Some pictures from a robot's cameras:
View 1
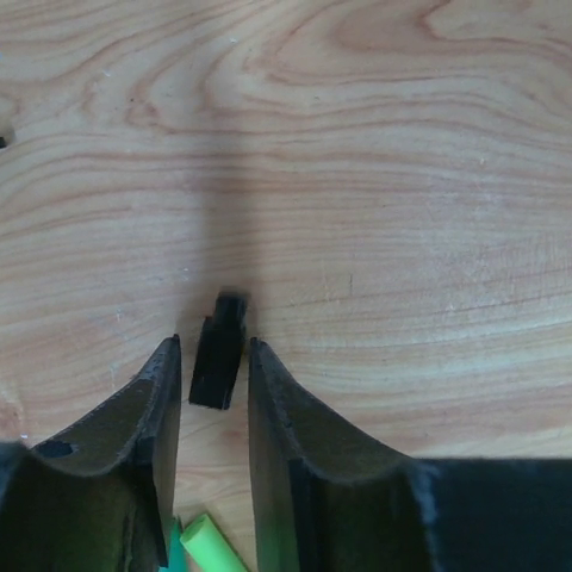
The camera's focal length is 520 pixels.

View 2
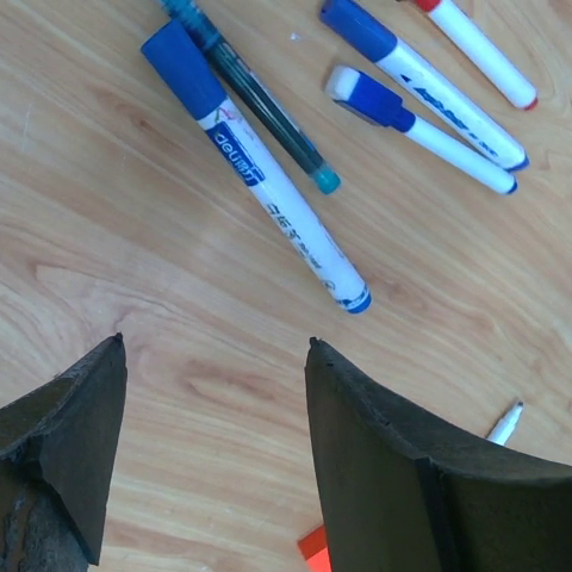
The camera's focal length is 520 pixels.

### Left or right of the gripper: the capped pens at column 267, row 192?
right

